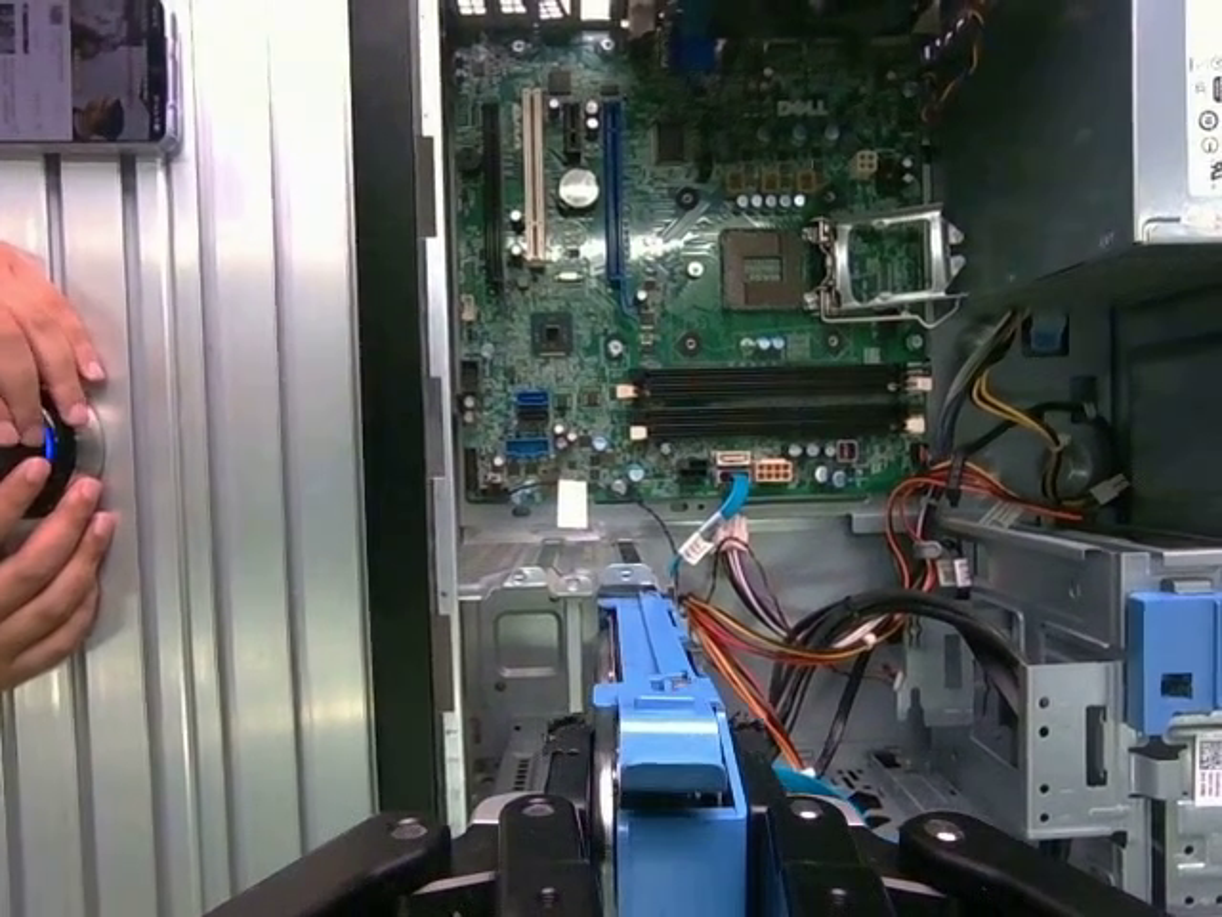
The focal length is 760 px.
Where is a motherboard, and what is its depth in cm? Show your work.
Position in the image: (652, 354)
Opposite edges: (689, 75), (689, 495)
Size in the image = 495 - 75 = 420 px
True size ≈ 21.7 cm
Depth = focal length · true size / size in the image = 760 · 21.7 / 420 = 39.3 cm
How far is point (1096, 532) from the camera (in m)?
0.359
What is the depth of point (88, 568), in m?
0.386
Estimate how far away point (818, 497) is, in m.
0.404
